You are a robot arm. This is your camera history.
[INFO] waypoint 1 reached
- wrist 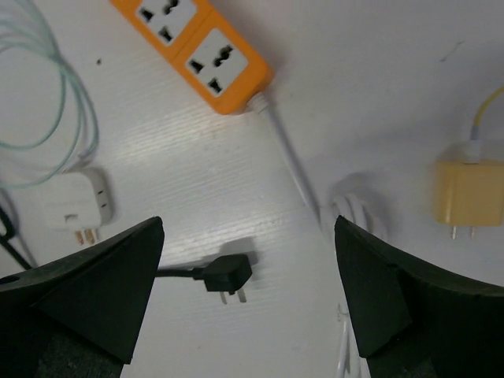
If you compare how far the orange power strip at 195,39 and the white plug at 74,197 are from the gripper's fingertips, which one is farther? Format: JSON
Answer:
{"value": "white plug"}
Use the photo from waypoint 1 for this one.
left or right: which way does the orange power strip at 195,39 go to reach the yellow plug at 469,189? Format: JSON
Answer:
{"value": "right"}
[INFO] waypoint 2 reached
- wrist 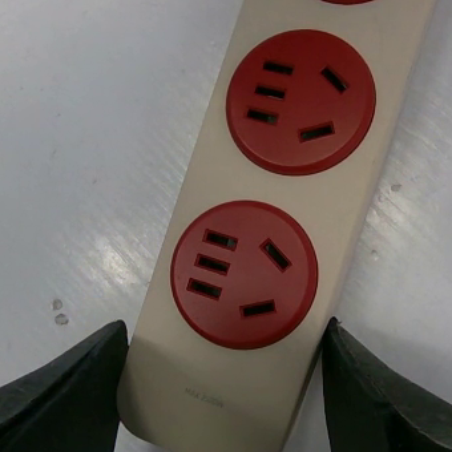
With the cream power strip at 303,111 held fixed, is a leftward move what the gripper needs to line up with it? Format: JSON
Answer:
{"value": false}
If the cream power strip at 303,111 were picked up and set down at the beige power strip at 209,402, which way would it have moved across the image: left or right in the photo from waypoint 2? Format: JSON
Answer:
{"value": "left"}
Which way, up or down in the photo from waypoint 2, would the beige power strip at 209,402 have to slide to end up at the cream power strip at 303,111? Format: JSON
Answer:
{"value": "up"}
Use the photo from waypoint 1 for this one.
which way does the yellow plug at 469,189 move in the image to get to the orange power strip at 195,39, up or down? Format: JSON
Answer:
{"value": "up"}
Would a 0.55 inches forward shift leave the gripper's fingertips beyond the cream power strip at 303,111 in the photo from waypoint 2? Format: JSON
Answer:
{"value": false}
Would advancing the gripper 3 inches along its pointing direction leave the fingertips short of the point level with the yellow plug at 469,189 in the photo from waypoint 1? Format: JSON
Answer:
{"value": false}
